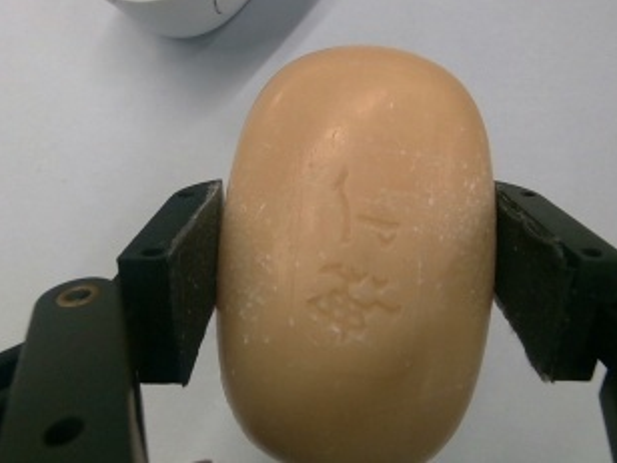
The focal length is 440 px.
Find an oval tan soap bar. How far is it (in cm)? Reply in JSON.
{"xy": [357, 253], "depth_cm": 8.1}
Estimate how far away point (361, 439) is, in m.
0.082
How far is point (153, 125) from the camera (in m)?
0.227
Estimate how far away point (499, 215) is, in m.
0.097
